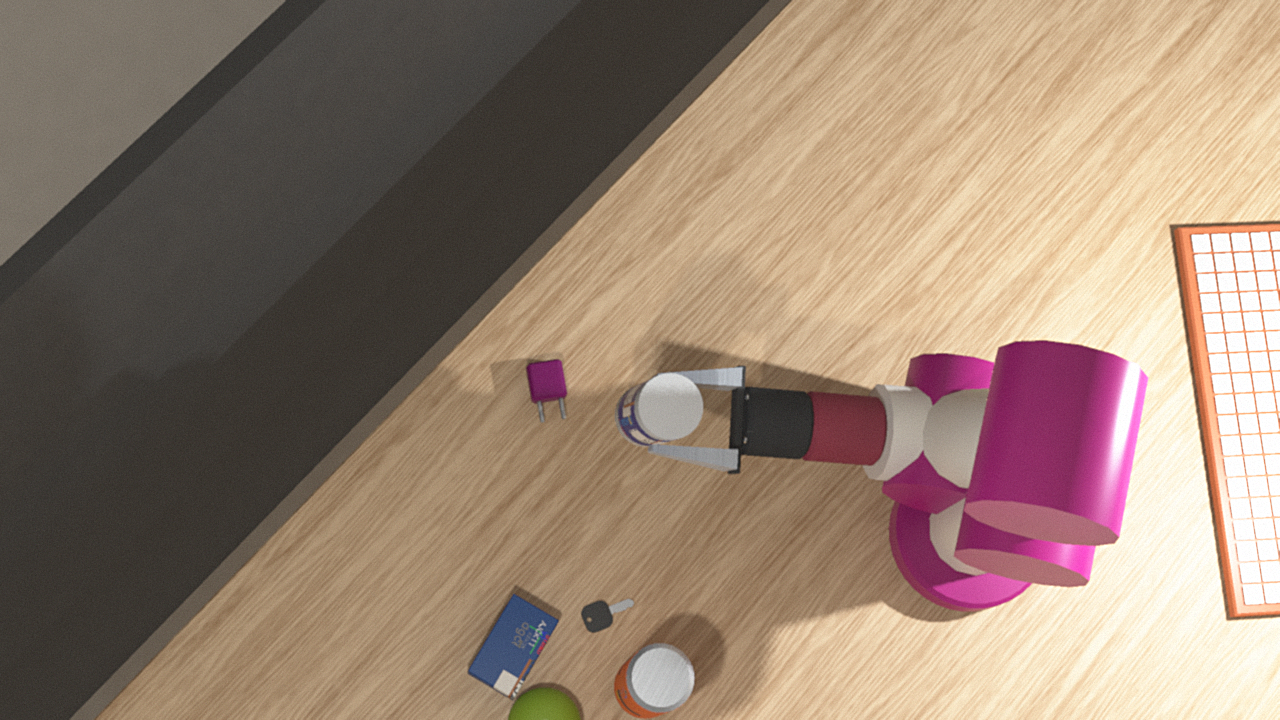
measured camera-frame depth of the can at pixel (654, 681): 1.32 m
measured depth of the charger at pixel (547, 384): 1.49 m
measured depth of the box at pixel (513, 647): 1.41 m
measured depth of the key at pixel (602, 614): 1.46 m
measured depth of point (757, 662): 1.47 m
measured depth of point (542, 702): 1.39 m
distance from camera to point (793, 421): 1.36 m
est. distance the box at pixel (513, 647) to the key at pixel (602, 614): 0.09 m
